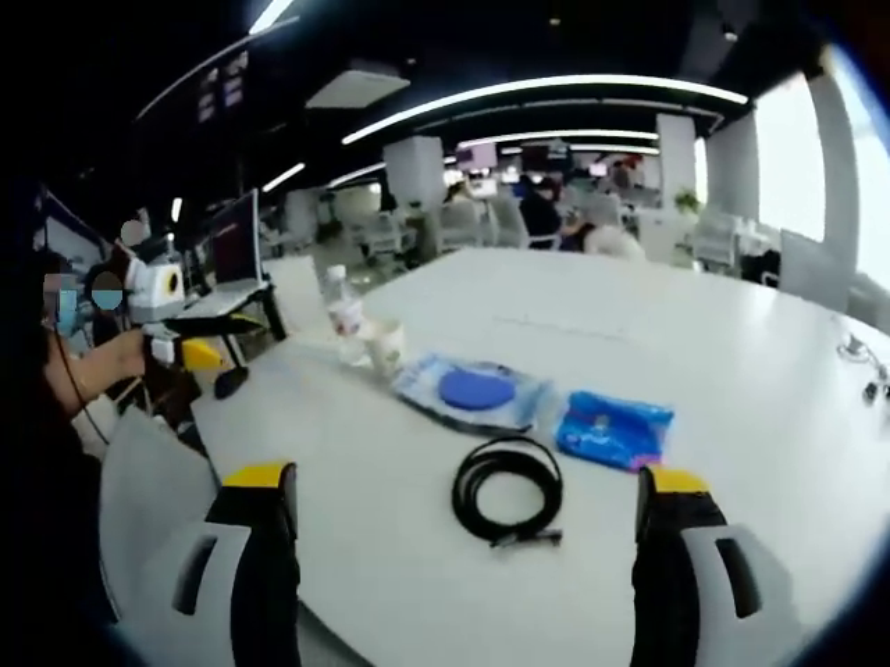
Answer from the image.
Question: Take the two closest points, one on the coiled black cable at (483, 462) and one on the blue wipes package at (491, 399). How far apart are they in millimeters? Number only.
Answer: 10

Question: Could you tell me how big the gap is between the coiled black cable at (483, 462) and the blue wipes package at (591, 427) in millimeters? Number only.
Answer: 19

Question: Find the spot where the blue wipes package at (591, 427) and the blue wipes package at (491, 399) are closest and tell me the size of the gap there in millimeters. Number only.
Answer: 26

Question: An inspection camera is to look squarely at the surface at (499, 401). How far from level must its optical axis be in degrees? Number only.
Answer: 89

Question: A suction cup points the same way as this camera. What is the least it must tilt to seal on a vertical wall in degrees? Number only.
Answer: 28

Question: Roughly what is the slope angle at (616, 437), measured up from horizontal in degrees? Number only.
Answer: 11

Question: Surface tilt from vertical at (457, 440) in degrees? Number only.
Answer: 90

